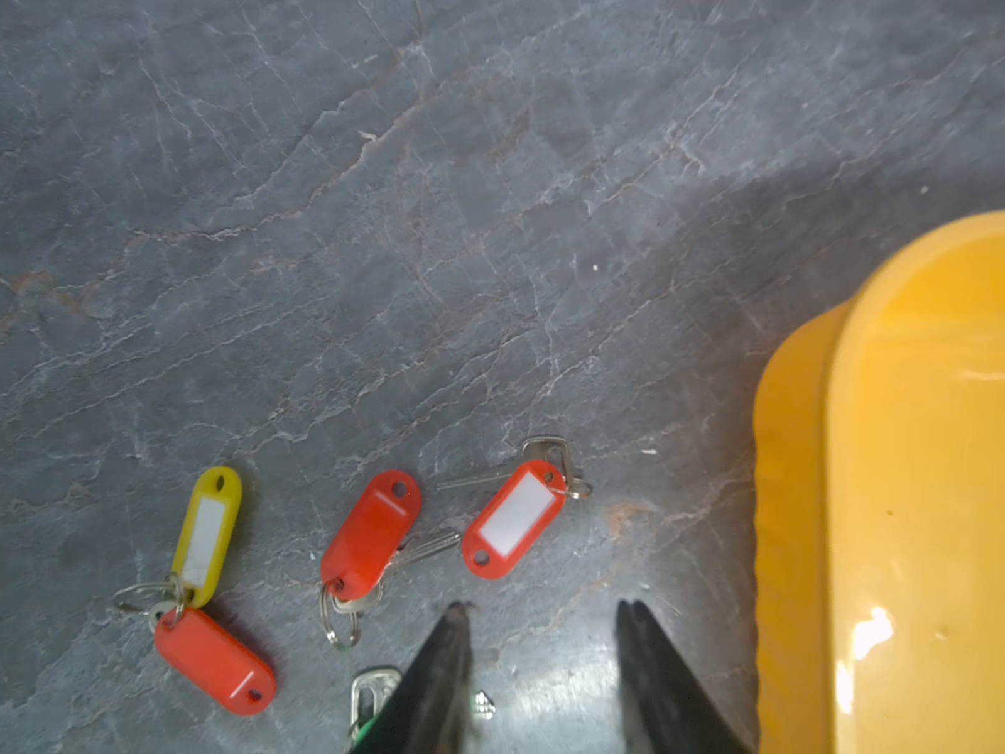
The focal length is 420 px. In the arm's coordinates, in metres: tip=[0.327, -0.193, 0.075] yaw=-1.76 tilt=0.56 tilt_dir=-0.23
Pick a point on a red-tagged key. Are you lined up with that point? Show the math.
Red-tagged key: pixel (528, 504)
Spot straight below the gripper: (539, 539)
Gap right in the picture ≈ -0.004 m
Gap up in the picture ≈ 0.012 m
Picture right, in the arm's axes = (cos(yaw), sin(yaw)) = (cos(-1.76), sin(-1.76)) = (-0.188, -0.982)
Picture up, in the arm's axes = (-sin(yaw), cos(yaw)) = (0.982, -0.188)
Move = gap right * picture right + gap up * picture up = -0.004 * (-0.188, -0.982) + 0.012 * (0.982, -0.188) = (0.013, 0.002) m
New position = tip + move = (0.327, -0.193) + (0.013, 0.002) = (0.340, -0.191) m
Distance to move = sqrt(0.013^2 + 0.002^2) = 0.013 m
Lined up (within 0.02 m)? 0.013 < 0.02, so yes
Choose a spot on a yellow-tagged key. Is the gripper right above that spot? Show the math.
Yellow-tagged key: pixel (214, 504)
Spot straight below the gripper: (539, 539)
Gap right in the picture ≈ -0.124 m
Gap up in the picture ≈ 0.014 m
Picture right, in the arm's axes = (cos(yaw), sin(yaw)) = (cos(-1.76), sin(-1.76)) = (-0.188, -0.982)
Picture up, in the arm's axes = (-sin(yaw), cos(yaw)) = (0.982, -0.188)
Move = gap right * picture right + gap up * picture up = -0.124 * (-0.188, -0.982) + 0.014 * (0.982, -0.188) = (0.037, 0.119) m
New position = tip + move = (0.327, -0.193) + (0.037, 0.119) = (0.364, -0.074) m
Distance to move = sqrt(0.037^2 + 0.119^2) = 0.125 m
Lined up (within 0.02 m)? 0.125 >= 0.02, so no
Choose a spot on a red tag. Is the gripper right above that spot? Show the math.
Red tag: pixel (385, 511)
Spot straight below the gripper: (539, 539)
Gap right in the picture ≈ -0.059 m
Gap up in the picture ≈ 0.010 m
Picture right, in the arm's axes = (cos(yaw), sin(yaw)) = (cos(-1.76), sin(-1.76)) = (-0.188, -0.982)
Picture up, in the arm's axes = (-sin(yaw), cos(yaw)) = (0.982, -0.188)
Move = gap right * picture right + gap up * picture up = -0.059 * (-0.188, -0.982) + 0.010 * (0.982, -0.188) = (0.021, 0.056) m
New position = tip + move = (0.327, -0.193) + (0.021, 0.056) = (0.348, -0.137) m
Distance to move = sqrt(0.021^2 + 0.056^2) = 0.060 m
Lined up (within 0.02 m)? 0.060 >= 0.02, so no
